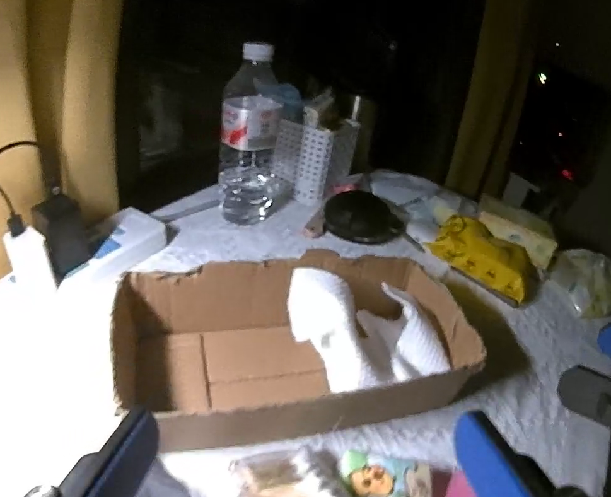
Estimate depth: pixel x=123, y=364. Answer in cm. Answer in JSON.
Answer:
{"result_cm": 23.2}
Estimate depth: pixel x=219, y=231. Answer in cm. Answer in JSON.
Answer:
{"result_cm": 46.4}
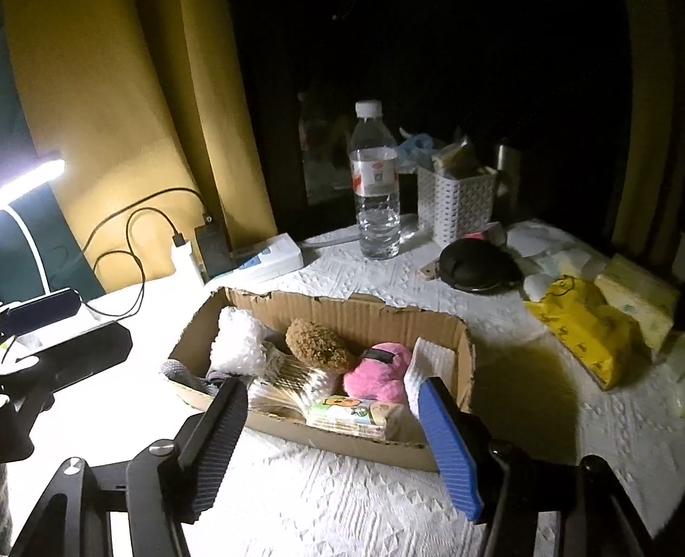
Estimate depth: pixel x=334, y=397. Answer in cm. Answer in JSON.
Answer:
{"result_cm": 26.4}
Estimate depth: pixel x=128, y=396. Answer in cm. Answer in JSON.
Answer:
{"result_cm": 30.6}
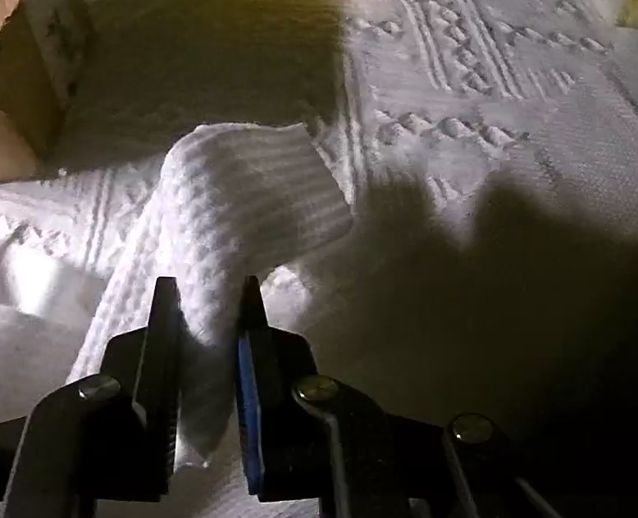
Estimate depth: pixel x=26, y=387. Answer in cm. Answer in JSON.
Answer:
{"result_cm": 12.8}
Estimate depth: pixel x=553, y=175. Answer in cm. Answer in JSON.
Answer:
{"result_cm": 18.3}
